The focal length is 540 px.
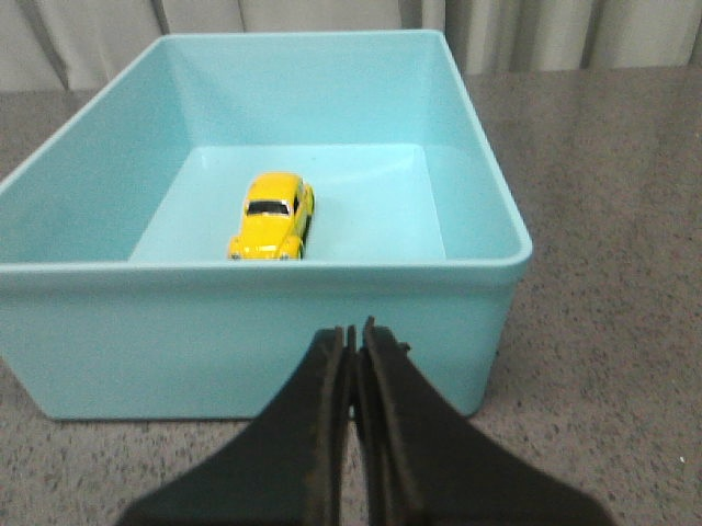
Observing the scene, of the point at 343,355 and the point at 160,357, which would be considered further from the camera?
the point at 160,357

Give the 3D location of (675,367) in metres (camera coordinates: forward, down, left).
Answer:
(0.286, 0.068, -0.171)

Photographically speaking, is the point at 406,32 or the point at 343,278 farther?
the point at 406,32

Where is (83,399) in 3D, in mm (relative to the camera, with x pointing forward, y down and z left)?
(256, 76, 127)

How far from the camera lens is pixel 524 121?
0.558 meters

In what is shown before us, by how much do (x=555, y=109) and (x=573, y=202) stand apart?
195 mm

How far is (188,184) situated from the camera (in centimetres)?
45.9

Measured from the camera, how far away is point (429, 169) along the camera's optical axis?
1.511 feet

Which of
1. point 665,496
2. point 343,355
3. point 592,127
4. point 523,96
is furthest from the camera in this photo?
point 523,96

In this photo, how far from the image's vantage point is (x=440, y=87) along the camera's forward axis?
42.1 cm

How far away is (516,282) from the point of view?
206 mm

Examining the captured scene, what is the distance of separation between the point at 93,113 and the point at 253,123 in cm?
17.7

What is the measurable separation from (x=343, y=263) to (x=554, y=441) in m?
0.140

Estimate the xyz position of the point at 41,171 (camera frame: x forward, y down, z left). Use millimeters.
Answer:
(284, -35, 162)

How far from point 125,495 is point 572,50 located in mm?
660

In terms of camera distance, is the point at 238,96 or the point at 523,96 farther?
the point at 523,96

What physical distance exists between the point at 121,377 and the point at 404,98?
13.33 inches

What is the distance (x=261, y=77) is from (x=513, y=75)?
0.347 meters

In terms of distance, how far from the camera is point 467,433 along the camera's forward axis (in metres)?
0.075

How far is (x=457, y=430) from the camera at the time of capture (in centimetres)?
7.6

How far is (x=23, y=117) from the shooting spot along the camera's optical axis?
23.53 inches

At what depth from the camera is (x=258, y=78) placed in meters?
0.475

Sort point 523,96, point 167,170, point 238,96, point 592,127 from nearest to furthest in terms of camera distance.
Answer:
point 167,170 → point 238,96 → point 592,127 → point 523,96
